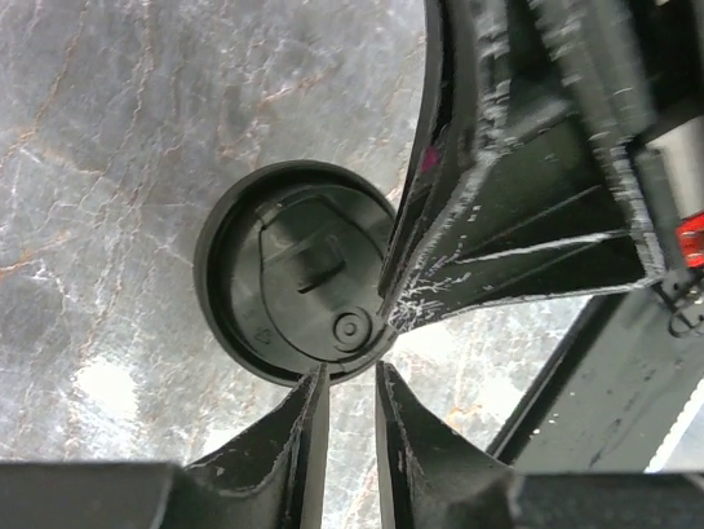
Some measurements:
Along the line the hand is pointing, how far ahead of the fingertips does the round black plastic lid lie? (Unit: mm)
Close to 52 mm.
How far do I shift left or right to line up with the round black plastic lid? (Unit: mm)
It comes to 21 mm to the left.
